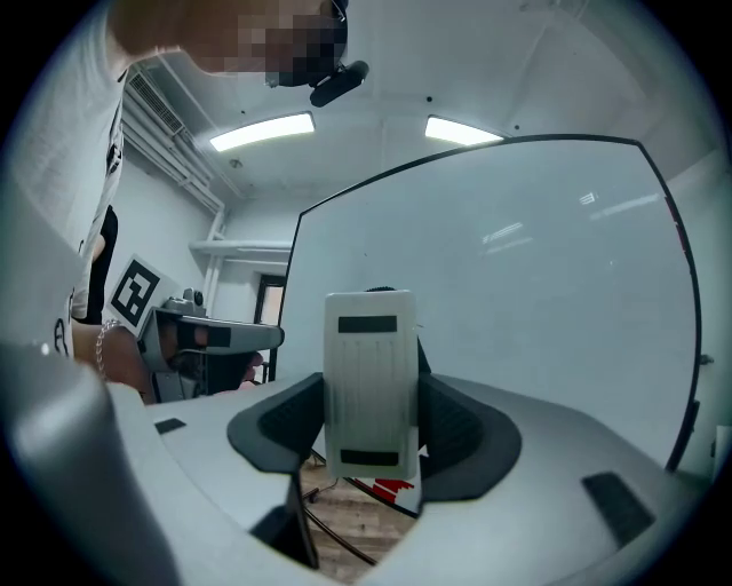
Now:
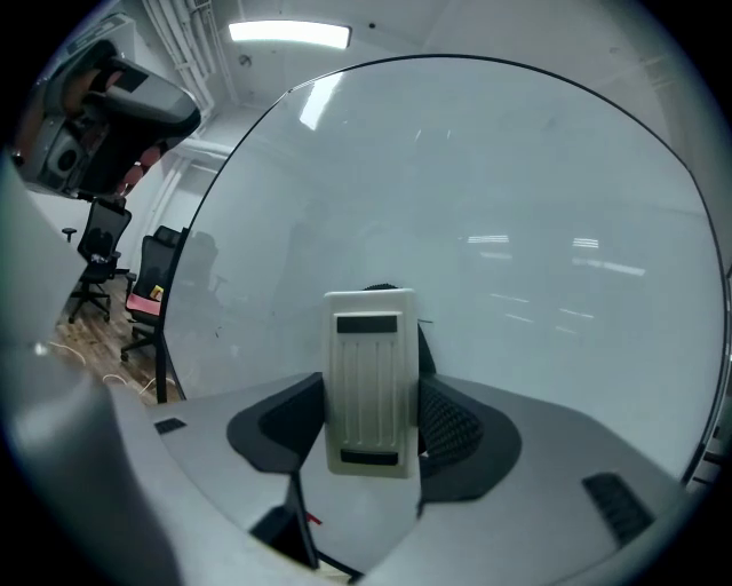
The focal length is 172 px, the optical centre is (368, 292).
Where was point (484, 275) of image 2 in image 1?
[449, 366]
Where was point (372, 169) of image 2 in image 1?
hidden
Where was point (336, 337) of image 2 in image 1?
moved
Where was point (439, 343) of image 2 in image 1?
hidden
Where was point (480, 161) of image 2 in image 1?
[442, 307]
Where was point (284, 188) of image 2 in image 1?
hidden
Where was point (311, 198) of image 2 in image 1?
hidden
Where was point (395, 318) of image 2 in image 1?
moved
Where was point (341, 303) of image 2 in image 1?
moved
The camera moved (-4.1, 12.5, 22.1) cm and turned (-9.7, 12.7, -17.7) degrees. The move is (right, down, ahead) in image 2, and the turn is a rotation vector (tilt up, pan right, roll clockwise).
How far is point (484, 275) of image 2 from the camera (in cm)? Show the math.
In image 1: (449, 366)
Lens distortion: too large to triangulate
Estimated depth ≈ 10.9 cm
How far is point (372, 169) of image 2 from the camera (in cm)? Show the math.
In image 1: hidden, so can't triangulate
Estimated depth ≈ 15.3 cm
